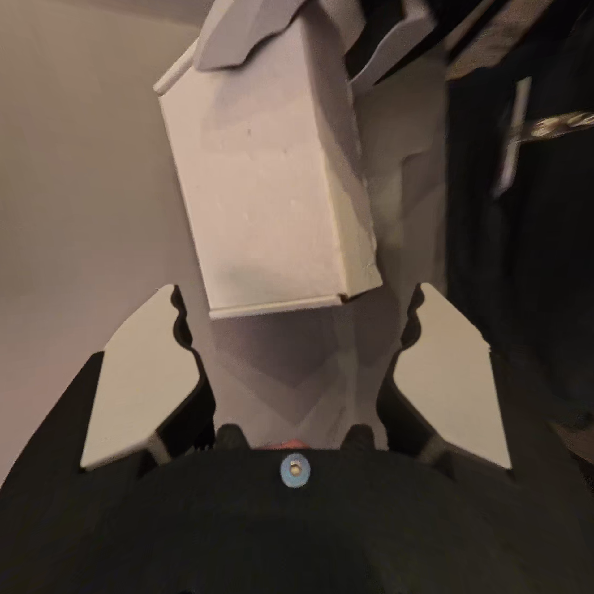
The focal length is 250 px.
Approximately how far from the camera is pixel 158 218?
203mm

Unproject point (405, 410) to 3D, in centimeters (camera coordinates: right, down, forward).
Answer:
(2.8, 2.9, 6.4)

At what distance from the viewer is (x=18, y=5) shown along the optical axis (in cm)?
17.6

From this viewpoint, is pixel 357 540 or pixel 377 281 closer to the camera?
pixel 357 540

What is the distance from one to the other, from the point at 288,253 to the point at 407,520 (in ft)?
0.365

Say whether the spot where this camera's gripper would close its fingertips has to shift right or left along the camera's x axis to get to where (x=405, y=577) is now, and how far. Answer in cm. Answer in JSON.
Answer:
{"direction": "right", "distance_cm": 1.6}

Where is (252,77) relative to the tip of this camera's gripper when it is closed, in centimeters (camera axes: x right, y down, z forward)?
(-2.2, -9.7, -2.1)

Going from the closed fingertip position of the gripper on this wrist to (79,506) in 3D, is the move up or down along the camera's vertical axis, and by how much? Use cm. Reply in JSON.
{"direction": "down", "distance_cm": 5.0}

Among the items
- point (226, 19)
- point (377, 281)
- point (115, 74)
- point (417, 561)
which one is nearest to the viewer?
point (417, 561)

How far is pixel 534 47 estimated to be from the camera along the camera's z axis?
0.741 ft

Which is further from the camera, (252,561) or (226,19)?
(226,19)

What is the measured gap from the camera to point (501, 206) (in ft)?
0.747

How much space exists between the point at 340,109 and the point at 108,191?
0.600 feet

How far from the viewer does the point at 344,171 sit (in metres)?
0.130

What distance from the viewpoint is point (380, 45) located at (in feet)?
0.432

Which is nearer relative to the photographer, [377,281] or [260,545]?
[260,545]

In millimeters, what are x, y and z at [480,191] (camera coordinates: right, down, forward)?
(176, -101, 239)

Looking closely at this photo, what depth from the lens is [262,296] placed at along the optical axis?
0.149 metres

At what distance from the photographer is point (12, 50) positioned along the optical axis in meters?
0.178

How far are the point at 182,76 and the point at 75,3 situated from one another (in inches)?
5.33

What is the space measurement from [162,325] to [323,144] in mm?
104

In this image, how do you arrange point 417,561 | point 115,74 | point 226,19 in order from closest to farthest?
1. point 417,561
2. point 226,19
3. point 115,74

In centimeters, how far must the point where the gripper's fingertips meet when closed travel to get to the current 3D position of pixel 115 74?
21.6

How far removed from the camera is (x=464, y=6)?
125mm

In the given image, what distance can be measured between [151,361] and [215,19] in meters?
0.144

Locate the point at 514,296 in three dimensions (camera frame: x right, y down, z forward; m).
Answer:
(0.201, -0.001, 0.230)

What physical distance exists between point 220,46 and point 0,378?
276mm
